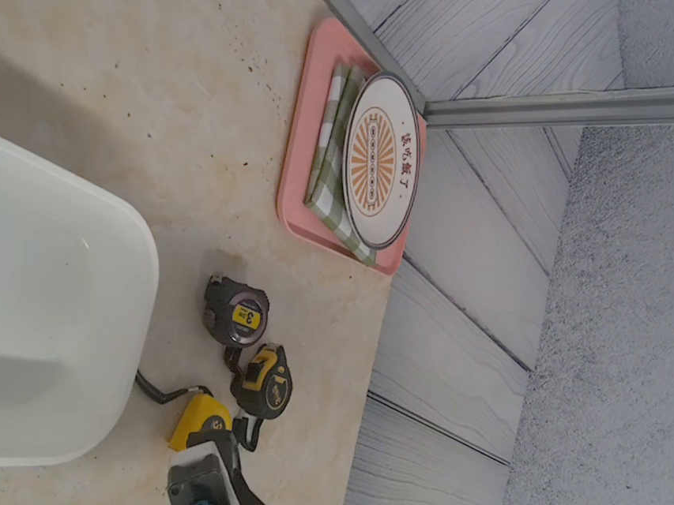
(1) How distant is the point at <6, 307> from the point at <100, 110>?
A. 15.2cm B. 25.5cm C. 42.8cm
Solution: A
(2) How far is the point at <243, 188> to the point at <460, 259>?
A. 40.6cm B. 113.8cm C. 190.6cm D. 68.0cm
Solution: A
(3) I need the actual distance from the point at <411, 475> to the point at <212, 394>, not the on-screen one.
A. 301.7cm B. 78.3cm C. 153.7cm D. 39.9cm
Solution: D
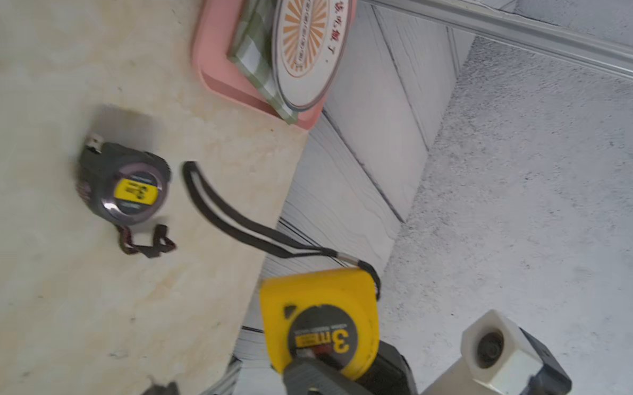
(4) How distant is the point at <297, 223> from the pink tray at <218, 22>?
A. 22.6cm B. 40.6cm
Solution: B
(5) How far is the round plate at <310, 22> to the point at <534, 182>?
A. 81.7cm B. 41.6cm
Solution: B
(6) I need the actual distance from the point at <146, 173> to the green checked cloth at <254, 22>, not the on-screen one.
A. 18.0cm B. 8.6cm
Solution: A
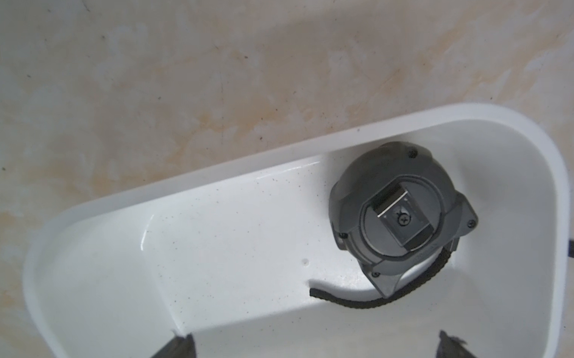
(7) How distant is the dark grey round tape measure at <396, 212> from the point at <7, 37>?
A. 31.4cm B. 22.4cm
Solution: B
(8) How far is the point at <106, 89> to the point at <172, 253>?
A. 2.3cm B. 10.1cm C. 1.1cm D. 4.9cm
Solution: B
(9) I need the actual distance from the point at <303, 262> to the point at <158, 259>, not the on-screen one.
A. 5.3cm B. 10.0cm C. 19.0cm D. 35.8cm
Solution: B
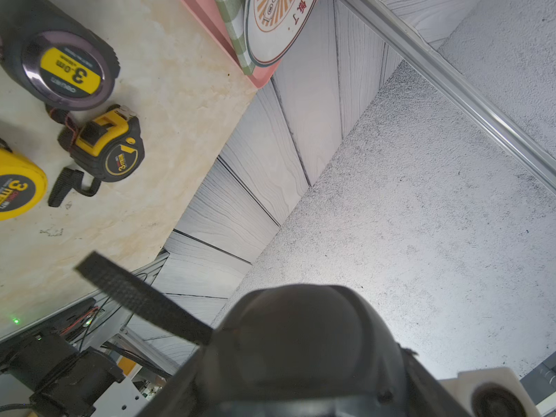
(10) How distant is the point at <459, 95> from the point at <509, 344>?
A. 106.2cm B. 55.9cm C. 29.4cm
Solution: B
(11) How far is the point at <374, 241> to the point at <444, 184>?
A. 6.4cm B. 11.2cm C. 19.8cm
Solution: C
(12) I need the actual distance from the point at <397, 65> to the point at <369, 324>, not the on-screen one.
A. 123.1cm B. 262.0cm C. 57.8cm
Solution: C
